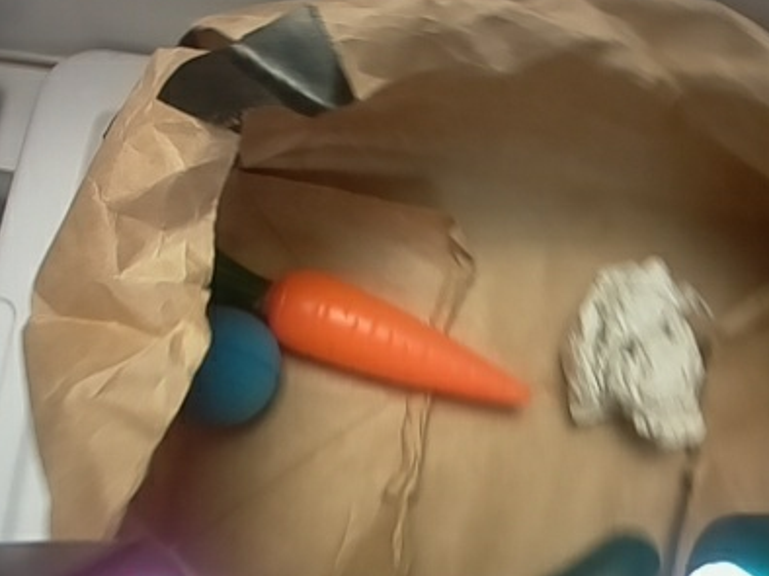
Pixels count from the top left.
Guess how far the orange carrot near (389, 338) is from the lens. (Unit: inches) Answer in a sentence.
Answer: The orange carrot near (389, 338) lies at roughly 8.6 in from the camera.
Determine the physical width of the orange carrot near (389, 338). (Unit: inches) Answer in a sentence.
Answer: The true width of the orange carrot near (389, 338) is 1.0 in.
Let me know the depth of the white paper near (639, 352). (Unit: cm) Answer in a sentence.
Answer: From where the picture was taken, the white paper near (639, 352) is about 21.4 cm away.
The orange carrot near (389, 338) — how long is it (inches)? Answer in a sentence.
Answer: Based on the photo, the length of the orange carrot near (389, 338) is estimated at 3.8 in.
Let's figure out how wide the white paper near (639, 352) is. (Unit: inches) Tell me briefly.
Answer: The white paper near (639, 352) is approximately 1.8 in in width.
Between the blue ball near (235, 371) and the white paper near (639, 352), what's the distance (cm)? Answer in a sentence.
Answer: A straight line from the blue ball near (235, 371) to the white paper near (639, 352) would be 13.2 cm long.
